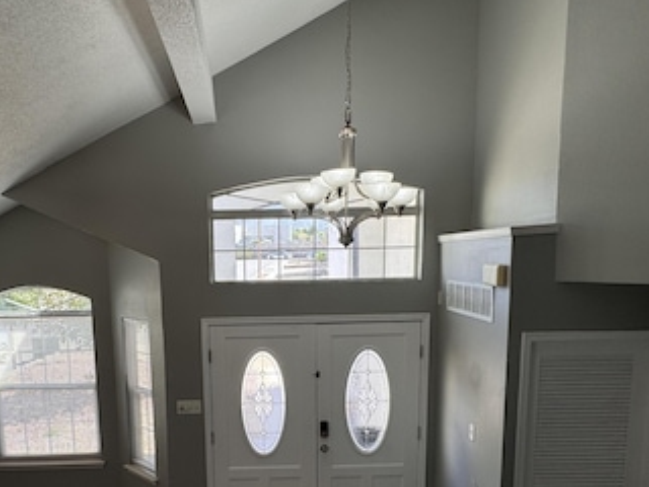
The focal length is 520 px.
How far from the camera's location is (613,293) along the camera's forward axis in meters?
3.50

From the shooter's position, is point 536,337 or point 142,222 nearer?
point 536,337

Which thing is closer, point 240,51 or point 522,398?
point 522,398

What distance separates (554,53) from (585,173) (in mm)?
793

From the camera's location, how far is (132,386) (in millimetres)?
4702

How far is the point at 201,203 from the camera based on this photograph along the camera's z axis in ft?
14.2

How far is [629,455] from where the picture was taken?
3.51m

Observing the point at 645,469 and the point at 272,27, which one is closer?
the point at 645,469

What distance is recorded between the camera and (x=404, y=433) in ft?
14.9

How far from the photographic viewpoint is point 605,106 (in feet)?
10.4

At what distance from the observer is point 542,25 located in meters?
3.75

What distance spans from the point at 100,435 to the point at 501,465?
3670 mm

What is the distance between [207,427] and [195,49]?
2.98m

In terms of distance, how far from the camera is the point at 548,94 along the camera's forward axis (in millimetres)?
3627

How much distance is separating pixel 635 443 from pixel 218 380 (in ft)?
9.87

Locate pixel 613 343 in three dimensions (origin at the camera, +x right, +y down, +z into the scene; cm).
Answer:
(175, 67, 351)

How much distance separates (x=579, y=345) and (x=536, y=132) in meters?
1.38

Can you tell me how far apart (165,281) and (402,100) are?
245 centimetres

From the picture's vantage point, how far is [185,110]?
435 centimetres

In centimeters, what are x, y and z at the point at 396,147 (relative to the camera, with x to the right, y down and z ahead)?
(52, -74, 462)

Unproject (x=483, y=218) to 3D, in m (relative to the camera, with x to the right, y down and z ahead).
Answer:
(1.19, -0.14, 4.47)
